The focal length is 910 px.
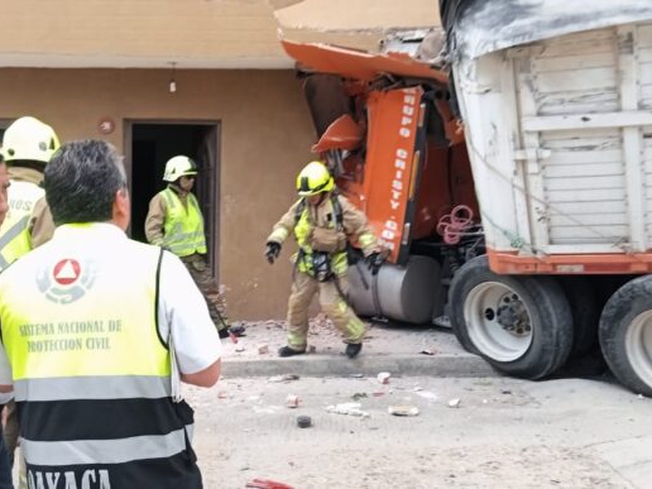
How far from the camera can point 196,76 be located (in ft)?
30.8

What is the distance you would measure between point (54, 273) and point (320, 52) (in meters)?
6.25

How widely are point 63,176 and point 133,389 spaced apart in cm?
56

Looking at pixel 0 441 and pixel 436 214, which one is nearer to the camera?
pixel 0 441

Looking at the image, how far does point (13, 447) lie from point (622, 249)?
4361 mm

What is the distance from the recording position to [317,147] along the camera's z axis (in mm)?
8975

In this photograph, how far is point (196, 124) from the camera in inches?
380

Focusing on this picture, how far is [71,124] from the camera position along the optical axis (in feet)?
30.4

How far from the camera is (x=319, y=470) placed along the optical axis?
17.3ft

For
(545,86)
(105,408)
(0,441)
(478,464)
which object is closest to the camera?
(105,408)

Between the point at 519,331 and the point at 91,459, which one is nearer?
the point at 91,459

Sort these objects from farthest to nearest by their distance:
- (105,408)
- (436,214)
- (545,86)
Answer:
(436,214) → (545,86) → (105,408)

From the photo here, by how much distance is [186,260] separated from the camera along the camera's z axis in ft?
29.1

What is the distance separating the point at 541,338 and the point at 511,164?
1395 mm

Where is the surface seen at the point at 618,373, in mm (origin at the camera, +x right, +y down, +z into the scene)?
(2114, 934, 6773)

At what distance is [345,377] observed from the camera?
7.81 m

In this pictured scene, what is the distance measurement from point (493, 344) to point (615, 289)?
1.05 metres

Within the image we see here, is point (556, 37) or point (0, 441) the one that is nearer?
point (0, 441)

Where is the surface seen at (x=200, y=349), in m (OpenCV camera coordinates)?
(-0.31, 0.26, 2.22)

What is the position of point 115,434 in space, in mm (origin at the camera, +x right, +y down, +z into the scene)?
(-506, 457, 2170)

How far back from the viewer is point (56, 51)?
332 inches

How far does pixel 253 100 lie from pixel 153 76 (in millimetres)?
1062

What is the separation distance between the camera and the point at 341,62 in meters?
8.34
